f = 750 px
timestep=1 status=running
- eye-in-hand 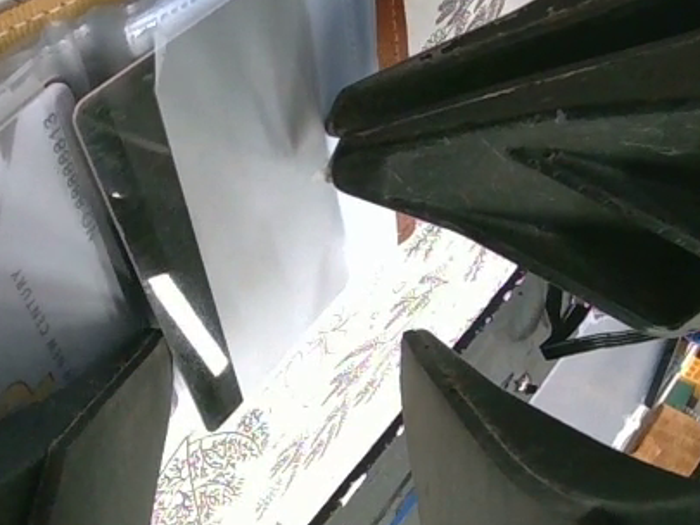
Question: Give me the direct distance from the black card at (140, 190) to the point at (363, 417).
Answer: About 16.3 cm

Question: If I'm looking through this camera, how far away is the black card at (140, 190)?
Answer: About 12.3 cm

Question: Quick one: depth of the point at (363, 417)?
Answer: About 26.6 cm

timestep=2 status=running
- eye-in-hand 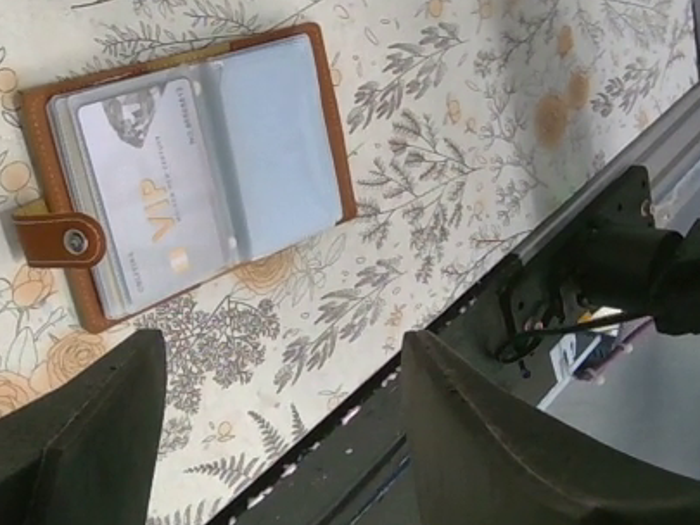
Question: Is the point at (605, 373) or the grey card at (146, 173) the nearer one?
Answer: The grey card at (146, 173)

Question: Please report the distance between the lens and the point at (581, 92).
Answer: About 55.1 cm

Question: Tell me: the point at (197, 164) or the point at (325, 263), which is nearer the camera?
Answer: The point at (197, 164)

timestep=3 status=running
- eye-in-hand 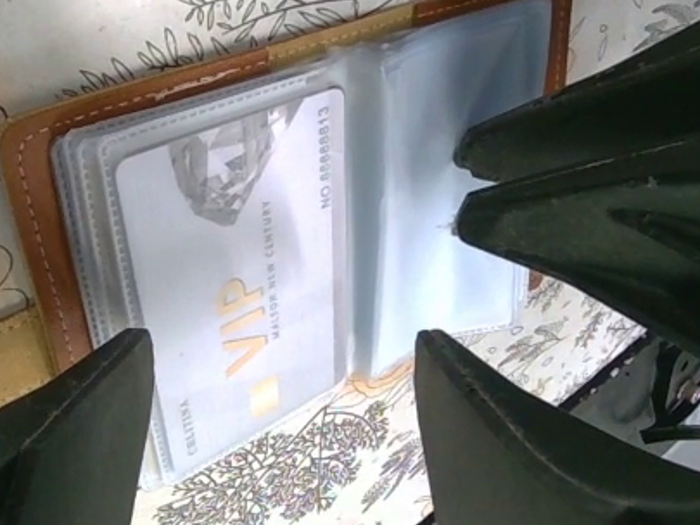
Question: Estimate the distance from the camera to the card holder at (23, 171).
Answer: About 12.7 cm

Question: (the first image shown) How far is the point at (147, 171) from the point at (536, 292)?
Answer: About 26.9 cm

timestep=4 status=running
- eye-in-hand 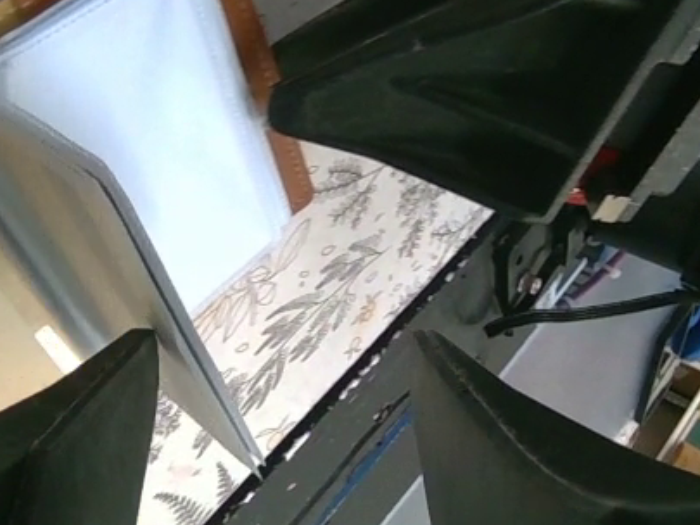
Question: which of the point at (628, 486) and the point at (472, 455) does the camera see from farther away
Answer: The point at (472, 455)

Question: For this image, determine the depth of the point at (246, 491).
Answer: About 29.5 cm

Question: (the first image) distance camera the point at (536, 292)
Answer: About 36.0 cm

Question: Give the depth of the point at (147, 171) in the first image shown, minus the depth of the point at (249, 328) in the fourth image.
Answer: -13.3 cm

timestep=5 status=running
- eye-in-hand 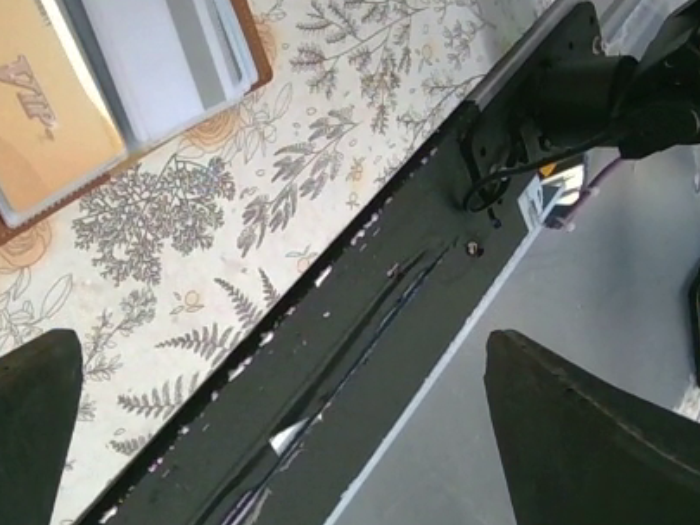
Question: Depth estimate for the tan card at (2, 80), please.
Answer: About 25.9 cm

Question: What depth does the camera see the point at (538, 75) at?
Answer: About 52.7 cm

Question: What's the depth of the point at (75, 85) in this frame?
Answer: About 28.1 cm

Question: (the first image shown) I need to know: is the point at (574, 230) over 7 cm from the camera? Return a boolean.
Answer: True

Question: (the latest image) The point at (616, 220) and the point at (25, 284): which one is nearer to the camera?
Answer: The point at (25, 284)

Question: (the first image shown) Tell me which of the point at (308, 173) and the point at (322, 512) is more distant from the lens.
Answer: The point at (322, 512)

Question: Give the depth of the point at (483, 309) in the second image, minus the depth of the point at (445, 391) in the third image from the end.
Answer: 38.1 cm

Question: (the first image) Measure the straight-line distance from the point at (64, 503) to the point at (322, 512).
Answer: About 20.7 cm

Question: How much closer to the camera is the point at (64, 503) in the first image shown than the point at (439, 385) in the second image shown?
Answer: 3.5 cm

